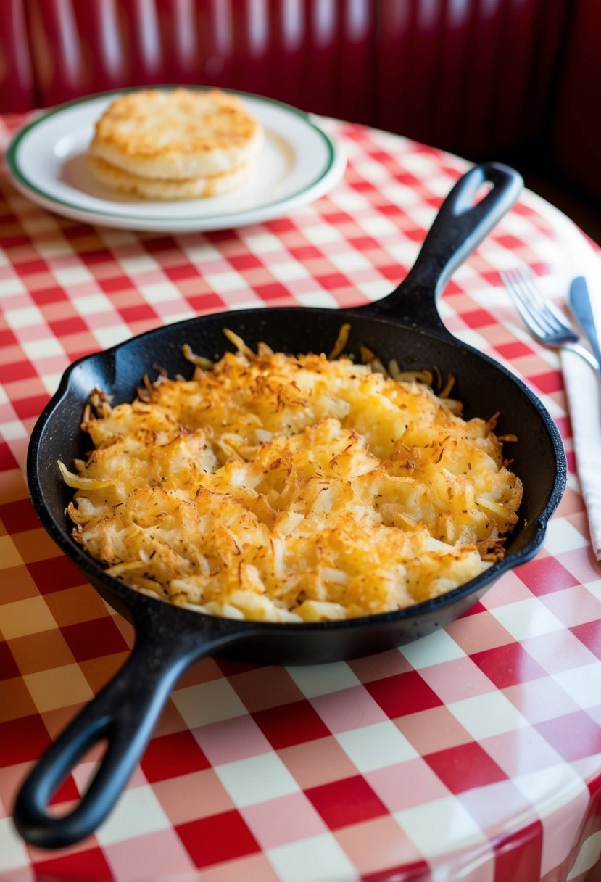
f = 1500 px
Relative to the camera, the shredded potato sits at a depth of 684 millimeters.
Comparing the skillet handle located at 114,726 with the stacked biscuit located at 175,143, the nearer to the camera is the skillet handle.
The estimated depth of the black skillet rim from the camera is 573 millimeters.
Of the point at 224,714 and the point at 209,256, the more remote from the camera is the point at 209,256.
